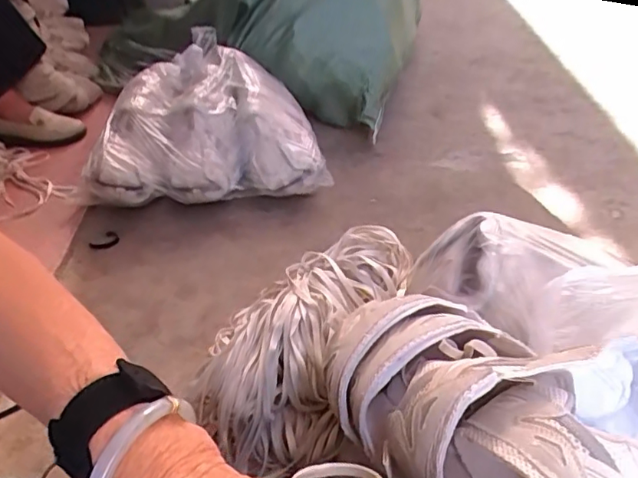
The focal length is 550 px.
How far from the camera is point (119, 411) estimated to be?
257mm

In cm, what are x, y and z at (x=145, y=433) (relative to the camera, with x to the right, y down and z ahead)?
(-8.0, 9.0, 25.2)

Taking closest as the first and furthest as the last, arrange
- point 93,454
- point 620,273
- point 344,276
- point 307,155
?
1. point 93,454
2. point 620,273
3. point 344,276
4. point 307,155

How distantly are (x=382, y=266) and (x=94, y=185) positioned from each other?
2.274 ft

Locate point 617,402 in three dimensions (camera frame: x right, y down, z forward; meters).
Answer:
(0.250, 0.137, 0.457)

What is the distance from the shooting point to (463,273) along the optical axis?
584mm

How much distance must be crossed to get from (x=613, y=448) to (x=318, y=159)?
927 millimetres

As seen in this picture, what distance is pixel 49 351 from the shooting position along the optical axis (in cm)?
27.2

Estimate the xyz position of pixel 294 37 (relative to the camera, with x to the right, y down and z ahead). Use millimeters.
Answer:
(-71, -591, 1605)

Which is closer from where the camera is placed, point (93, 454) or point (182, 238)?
point (93, 454)

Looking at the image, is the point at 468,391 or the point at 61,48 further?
the point at 61,48

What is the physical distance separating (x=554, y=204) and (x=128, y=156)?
0.90m

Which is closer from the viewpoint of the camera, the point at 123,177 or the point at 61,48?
the point at 123,177

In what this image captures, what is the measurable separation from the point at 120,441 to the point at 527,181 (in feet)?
3.78

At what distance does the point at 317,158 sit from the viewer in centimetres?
121.5

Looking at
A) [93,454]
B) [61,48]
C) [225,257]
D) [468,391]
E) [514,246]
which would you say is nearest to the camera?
[93,454]

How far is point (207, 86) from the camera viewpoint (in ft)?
4.10

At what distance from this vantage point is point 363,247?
708mm

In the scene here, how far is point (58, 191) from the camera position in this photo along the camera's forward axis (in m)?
1.24

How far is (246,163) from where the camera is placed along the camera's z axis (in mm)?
1165

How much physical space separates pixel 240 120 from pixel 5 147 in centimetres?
65.3

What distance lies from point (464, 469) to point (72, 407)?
13.55 inches

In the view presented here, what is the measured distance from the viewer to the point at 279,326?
0.64m
